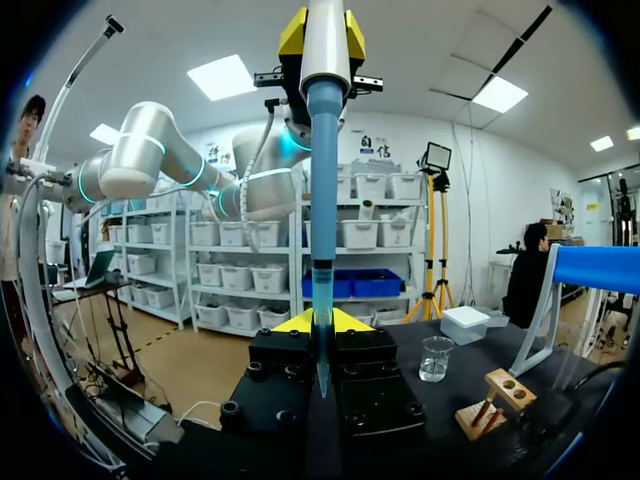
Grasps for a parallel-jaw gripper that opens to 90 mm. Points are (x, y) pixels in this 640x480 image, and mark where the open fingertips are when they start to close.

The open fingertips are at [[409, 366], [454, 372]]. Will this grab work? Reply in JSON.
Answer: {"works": false, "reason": "misses"}

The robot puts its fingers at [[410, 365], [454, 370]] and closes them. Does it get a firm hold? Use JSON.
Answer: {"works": false, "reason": "slips"}

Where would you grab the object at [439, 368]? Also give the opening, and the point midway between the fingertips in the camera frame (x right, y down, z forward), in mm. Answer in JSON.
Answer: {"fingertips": [[415, 353], [455, 357]], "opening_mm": 88, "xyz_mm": [222, 244, 326]}

